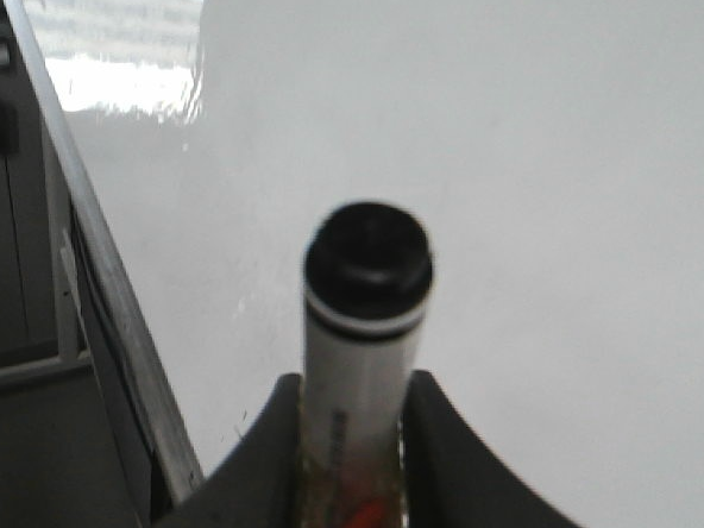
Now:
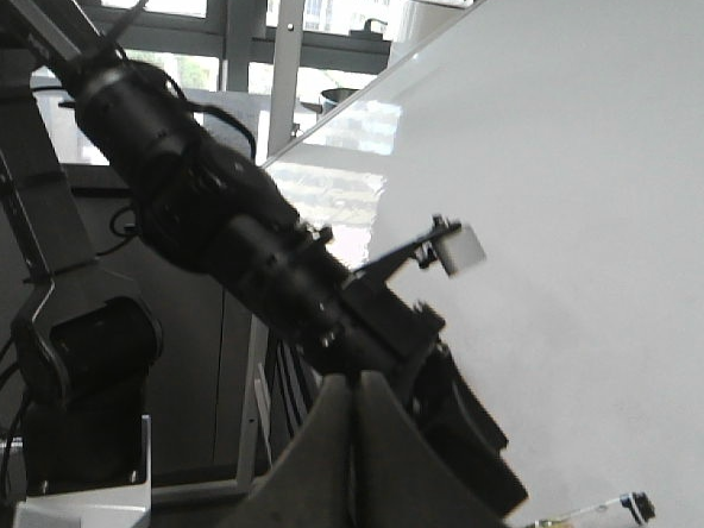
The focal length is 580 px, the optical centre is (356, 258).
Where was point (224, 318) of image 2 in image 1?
[8, 182]
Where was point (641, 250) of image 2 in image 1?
[442, 75]
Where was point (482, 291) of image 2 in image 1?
[277, 132]
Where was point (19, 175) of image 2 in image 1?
moved
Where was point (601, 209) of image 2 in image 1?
[404, 30]
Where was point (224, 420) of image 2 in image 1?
[32, 297]
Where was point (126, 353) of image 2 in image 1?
out of view
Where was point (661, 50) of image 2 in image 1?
out of view
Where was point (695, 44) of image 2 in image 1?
out of view
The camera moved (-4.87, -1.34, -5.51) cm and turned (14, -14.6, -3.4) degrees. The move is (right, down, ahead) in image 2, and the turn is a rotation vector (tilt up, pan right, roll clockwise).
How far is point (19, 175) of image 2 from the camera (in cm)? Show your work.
Match in image 1: it moved, so can't triangulate
Depth ≈ 42.9 cm
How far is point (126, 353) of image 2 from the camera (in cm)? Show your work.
Match in image 1: out of view, so can't triangulate
Depth ≈ 45.7 cm
